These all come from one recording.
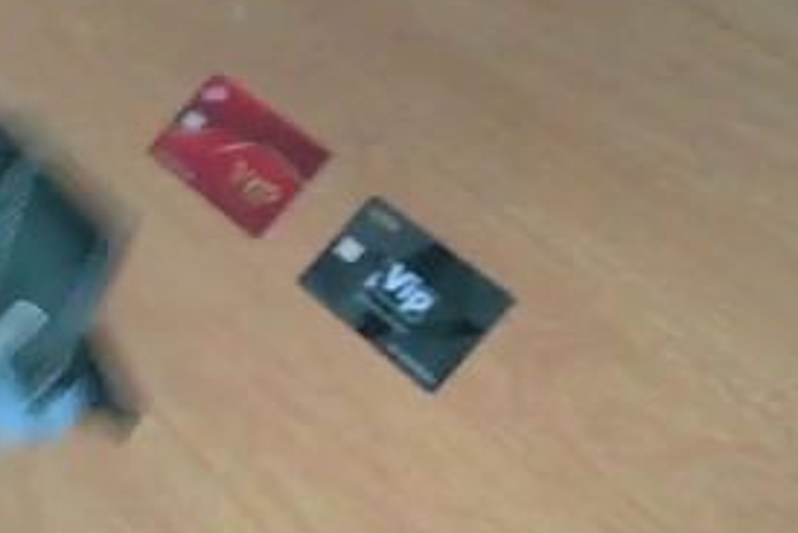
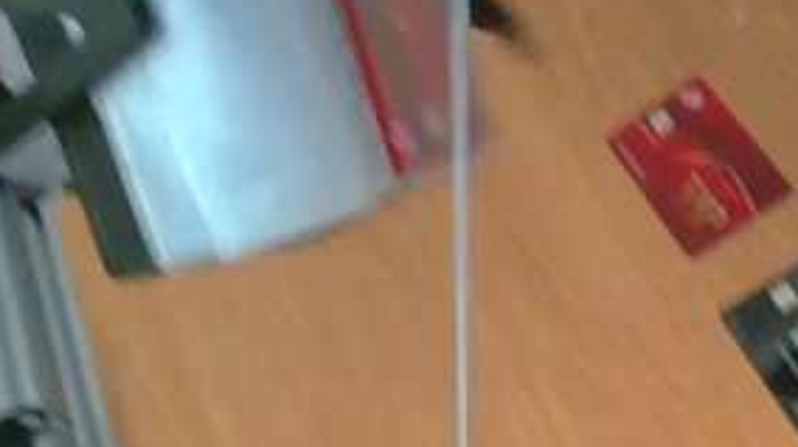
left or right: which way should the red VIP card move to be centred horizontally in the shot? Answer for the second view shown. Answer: left
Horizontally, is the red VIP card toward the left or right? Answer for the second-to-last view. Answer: left
